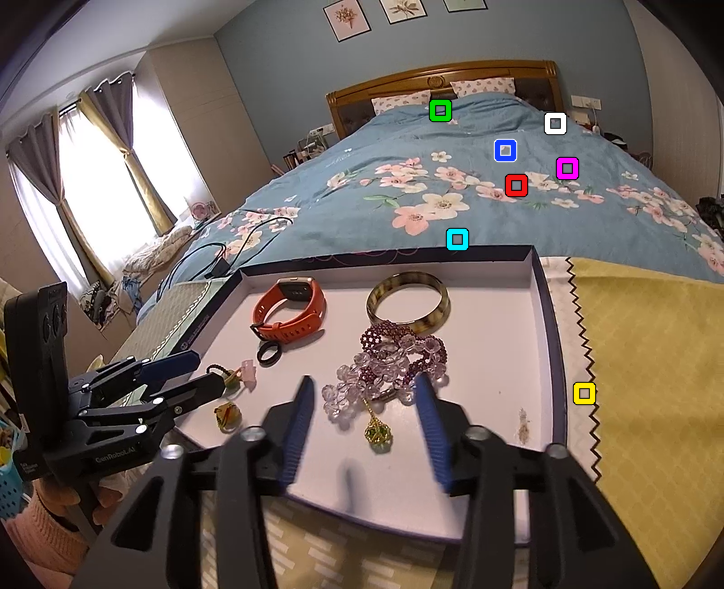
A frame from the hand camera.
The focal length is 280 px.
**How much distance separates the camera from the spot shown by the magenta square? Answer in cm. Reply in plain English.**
Depth: 54.6 centimeters.

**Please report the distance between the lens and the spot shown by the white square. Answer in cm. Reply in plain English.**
The spot shown by the white square sits about 91.6 centimeters away.

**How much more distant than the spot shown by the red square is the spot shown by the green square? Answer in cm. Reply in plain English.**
81.7 centimeters behind.

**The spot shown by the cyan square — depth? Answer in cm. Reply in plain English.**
The spot shown by the cyan square sits about 38.2 centimeters away.

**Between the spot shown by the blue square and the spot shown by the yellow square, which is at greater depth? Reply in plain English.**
The spot shown by the blue square is the more distant one.

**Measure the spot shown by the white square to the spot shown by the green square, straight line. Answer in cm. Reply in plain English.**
About 72.9 centimeters.

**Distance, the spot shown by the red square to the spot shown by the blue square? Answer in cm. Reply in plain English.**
34.6 centimeters or so.

